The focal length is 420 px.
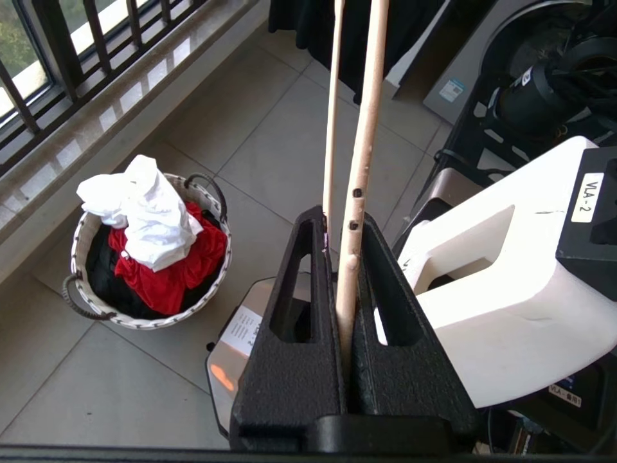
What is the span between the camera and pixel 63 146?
3.722ft

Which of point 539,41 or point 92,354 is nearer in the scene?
point 92,354

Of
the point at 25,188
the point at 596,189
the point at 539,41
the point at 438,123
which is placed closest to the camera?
the point at 596,189

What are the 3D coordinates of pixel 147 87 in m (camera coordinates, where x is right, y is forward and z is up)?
(-0.496, 1.273, 0.444)

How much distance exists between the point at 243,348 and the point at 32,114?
78.6cm

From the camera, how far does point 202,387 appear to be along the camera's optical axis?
1.258 metres

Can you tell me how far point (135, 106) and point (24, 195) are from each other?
39.8 cm

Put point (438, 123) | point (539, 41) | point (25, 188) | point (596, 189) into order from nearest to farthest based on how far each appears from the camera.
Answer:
1. point (596, 189)
2. point (25, 188)
3. point (539, 41)
4. point (438, 123)

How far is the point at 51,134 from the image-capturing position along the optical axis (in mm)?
1132

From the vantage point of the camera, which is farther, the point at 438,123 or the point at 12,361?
the point at 438,123

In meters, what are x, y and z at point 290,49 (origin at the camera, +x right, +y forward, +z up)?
(-0.083, 1.825, 0.793)

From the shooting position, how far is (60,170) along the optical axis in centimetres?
110.8

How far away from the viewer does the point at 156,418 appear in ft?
3.929

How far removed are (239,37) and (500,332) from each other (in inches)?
65.02

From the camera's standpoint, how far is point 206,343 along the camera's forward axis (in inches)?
51.50

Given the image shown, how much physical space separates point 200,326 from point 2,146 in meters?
0.734

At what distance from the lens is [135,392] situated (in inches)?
47.50

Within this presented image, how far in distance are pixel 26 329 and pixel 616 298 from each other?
4.612 feet

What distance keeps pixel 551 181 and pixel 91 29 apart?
1.125 m

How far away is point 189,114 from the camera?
5.168 ft

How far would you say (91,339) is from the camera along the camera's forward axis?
1229 mm

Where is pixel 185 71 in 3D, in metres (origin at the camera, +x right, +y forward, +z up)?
(-0.424, 1.426, 0.550)
